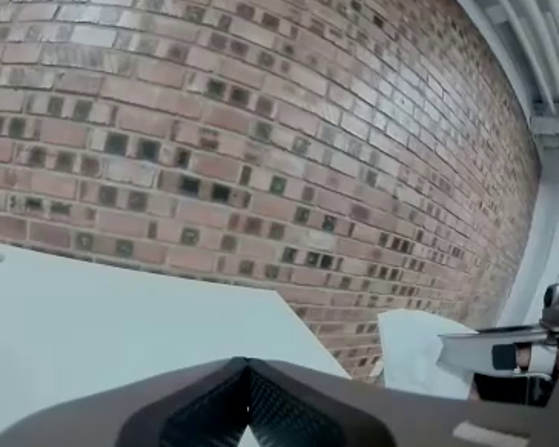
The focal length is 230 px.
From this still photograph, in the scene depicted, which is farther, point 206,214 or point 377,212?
point 377,212

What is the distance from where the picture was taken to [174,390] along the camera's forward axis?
0.065m

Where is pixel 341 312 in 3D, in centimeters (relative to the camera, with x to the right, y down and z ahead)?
(23.2, 31.9, 80.1)

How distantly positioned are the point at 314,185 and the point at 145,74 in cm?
51.2

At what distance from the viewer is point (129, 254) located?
18.92 inches

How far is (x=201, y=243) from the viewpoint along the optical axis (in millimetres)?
554

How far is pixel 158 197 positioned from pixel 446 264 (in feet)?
4.258

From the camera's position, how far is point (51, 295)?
26.4cm

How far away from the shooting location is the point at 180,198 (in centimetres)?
51.3

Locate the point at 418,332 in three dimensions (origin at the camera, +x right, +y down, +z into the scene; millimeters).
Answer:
(133, 99, 192)

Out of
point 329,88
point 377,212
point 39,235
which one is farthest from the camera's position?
point 377,212

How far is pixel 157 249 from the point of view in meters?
0.508

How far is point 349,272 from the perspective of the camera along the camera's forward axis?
0.775m

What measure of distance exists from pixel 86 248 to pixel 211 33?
60.7cm

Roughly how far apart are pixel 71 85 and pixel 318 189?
26.87 inches

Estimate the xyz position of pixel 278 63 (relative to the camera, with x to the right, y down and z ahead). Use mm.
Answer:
(9, -420, 552)

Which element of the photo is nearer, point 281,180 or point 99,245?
point 99,245

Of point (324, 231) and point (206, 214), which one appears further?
point (324, 231)

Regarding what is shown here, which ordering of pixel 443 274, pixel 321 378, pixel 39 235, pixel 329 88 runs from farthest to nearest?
1. pixel 443 274
2. pixel 329 88
3. pixel 39 235
4. pixel 321 378

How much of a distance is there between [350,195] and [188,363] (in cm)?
63.3

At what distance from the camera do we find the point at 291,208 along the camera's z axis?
0.639 meters

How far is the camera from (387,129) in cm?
74.3

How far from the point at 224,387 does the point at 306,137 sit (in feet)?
2.066
